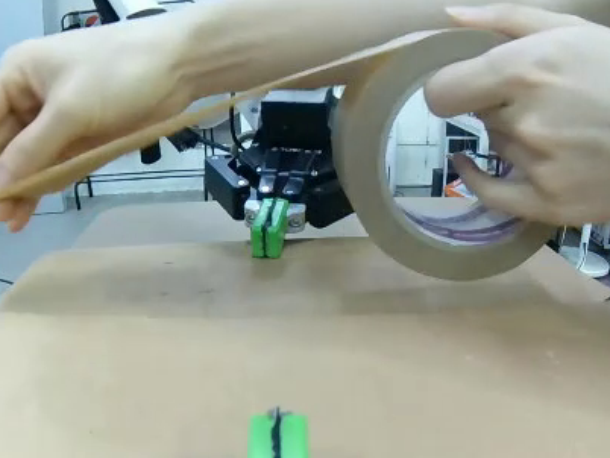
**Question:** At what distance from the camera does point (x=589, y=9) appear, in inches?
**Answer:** Estimated at 11.1 in.

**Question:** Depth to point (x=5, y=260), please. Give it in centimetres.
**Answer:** 285.0 cm.

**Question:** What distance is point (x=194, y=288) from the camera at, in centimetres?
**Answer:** 28.7 cm, roughly.

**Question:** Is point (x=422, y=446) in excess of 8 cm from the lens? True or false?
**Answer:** True.

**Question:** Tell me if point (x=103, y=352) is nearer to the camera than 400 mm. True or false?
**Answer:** True.

